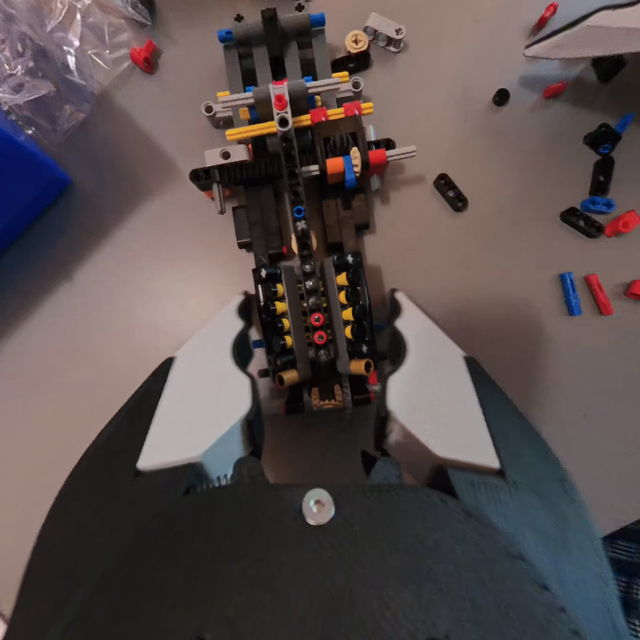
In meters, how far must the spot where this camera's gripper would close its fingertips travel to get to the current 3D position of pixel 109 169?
0.140

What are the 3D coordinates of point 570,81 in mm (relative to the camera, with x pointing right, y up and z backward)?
(142, 135, -152)

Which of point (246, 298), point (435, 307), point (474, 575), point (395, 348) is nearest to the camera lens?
point (474, 575)

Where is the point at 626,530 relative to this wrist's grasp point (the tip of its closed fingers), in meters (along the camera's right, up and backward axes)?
(0.187, -0.144, -0.013)

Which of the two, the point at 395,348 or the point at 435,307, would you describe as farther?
the point at 435,307

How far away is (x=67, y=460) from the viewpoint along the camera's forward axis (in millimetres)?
152

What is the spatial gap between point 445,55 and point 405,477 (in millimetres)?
216

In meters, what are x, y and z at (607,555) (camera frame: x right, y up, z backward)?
(0.186, -0.152, -0.173)

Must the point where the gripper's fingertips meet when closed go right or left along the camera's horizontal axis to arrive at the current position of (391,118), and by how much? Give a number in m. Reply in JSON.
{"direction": "right", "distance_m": 0.041}

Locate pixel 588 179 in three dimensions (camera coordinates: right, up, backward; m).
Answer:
(0.151, 0.079, -0.151)

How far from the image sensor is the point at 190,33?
0.155 metres

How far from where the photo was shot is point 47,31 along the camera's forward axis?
0.492 feet

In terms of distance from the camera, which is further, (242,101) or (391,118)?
(391,118)

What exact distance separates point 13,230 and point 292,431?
0.188m

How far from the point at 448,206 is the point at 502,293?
5.8 cm

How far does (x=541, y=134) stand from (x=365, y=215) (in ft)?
0.370

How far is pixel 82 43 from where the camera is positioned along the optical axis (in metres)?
0.151

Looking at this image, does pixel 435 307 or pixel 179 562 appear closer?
pixel 179 562

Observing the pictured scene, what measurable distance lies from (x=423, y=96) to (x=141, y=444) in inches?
8.16

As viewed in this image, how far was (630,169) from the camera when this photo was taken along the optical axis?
15.1 centimetres

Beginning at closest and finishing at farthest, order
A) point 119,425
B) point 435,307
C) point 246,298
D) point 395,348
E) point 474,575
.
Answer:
1. point 474,575
2. point 119,425
3. point 395,348
4. point 246,298
5. point 435,307

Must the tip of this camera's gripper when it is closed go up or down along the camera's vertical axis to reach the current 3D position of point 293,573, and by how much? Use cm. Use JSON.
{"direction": "down", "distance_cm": 5.5}

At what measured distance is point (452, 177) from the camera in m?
0.153

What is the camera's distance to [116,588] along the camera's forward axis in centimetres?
4.0

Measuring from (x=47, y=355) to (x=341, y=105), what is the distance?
21.6 cm

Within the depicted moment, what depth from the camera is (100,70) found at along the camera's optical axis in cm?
15.2

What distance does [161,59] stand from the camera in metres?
0.155
